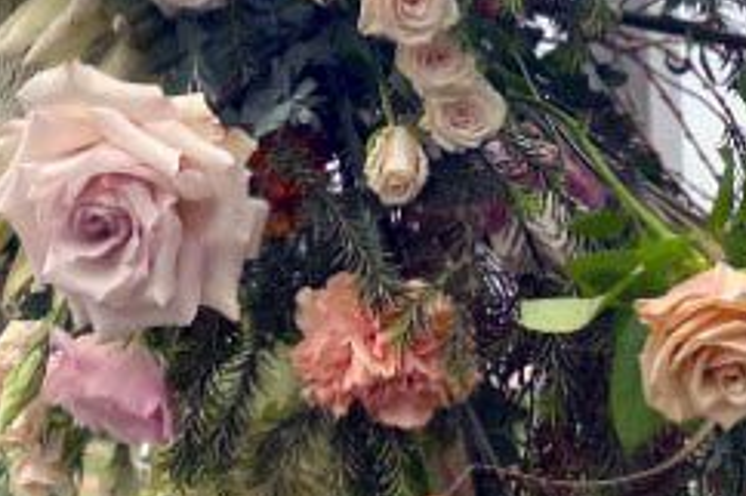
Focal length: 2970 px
Q: Give me the depth of the spot at pixel (593, 90). Report lengths in centimeters. Round it.
A: 114 centimeters
Q: What's the camera's distance to the spot at pixel (174, 186) (centimeters)? Round it.
A: 99 centimeters
Q: Can you measure the spot at pixel (568, 170) to the pink rose at (124, 198) (centimeters)? Round it.
A: 19 centimeters
Q: distance from camera to the pink rose at (124, 198) (centimeters)? Round it.
A: 99 centimeters
Q: How far from the spot at pixel (383, 355) is the spot at pixel (174, 186) (centimeters)? Round it.
A: 10 centimeters
Q: is the spot at pixel (383, 355) closer than 78 centimeters to the camera
A: nope
Q: Check: the spot at pixel (568, 170) nearer than 70 centimeters to camera?
A: nope
